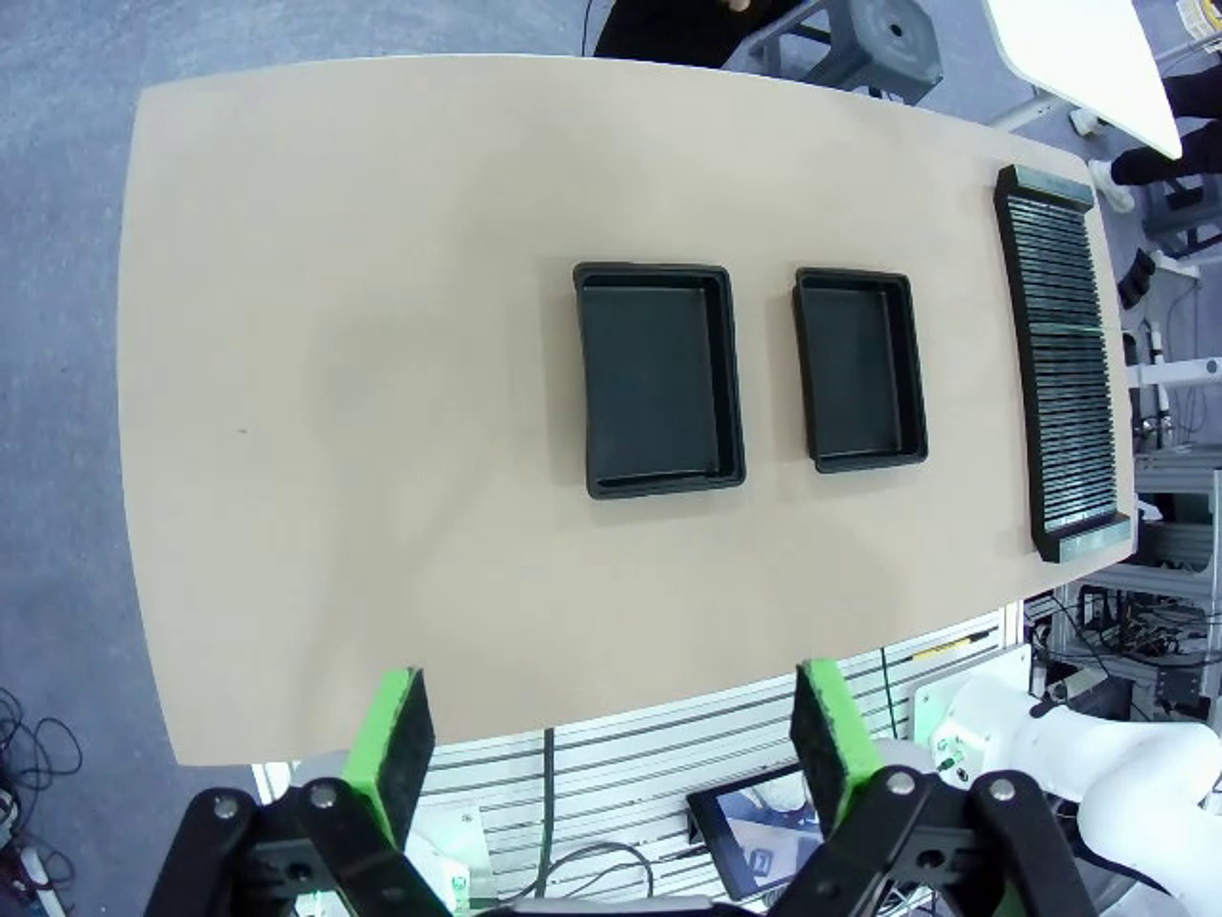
[request] Tell me if the trays would slide into a 20 cm opening without touching the sides.
[reply] Yes.
[request] Estimate the actual length of the trays. I need it in cm.
[reply] Estimated 19.1 cm.
